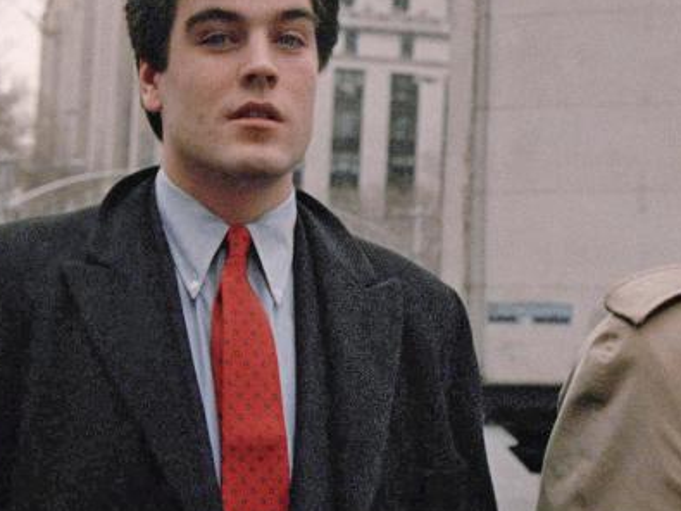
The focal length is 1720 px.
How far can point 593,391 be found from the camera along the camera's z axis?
274 centimetres

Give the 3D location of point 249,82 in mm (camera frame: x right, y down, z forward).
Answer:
(-143, -270, 2682)

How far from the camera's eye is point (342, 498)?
2.61 metres

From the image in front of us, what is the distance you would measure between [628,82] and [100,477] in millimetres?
5802

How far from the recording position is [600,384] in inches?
108

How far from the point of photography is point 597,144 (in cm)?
806

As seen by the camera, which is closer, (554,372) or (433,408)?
(433,408)

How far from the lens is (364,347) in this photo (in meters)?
2.75

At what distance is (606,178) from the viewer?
8.07 metres

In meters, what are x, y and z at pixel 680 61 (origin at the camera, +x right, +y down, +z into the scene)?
(1.56, -0.89, 7.88)

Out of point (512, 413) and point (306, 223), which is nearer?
point (306, 223)

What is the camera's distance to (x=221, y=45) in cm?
272

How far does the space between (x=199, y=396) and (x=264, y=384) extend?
105 mm

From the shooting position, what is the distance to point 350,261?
9.43 feet

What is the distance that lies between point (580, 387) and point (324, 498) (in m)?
0.47

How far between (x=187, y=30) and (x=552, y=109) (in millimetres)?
5605

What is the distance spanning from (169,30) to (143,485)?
73cm

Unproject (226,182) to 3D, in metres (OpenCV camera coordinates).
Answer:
(-0.18, -0.12, 2.74)

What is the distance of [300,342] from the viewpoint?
2.74 m

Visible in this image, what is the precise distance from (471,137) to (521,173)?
0.30 m

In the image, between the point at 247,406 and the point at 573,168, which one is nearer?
the point at 247,406
